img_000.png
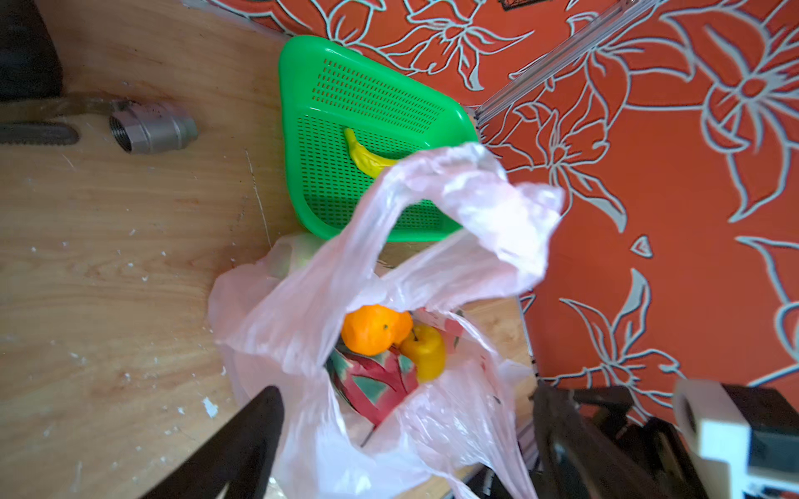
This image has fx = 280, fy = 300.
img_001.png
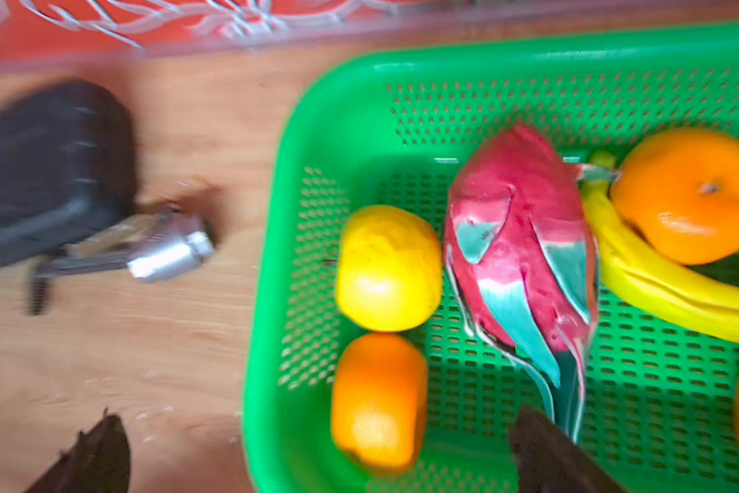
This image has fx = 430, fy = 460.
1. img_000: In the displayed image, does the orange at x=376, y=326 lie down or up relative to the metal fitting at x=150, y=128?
down
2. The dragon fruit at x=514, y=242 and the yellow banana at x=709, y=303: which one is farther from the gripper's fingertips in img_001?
the yellow banana
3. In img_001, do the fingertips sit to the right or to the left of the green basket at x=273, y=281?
right
